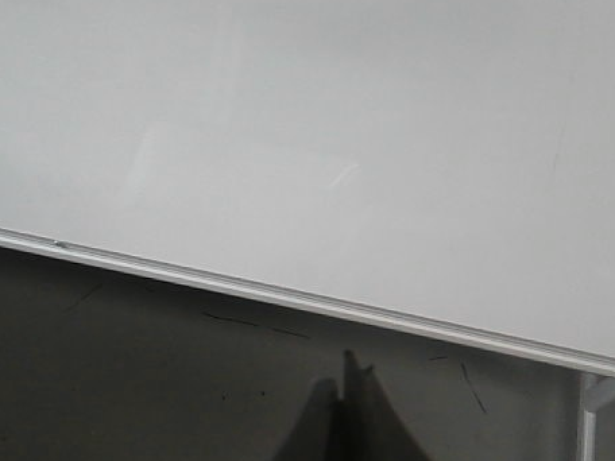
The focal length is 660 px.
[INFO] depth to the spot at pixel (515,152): 41.7cm
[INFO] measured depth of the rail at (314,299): 51.0cm
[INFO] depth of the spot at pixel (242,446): 113.1cm
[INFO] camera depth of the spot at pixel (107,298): 125.5cm
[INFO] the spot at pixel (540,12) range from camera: 37.1cm
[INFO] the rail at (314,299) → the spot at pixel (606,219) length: 21.5cm
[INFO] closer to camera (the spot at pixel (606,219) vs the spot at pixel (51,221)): The spot at pixel (606,219)
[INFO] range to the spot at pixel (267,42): 41.4cm
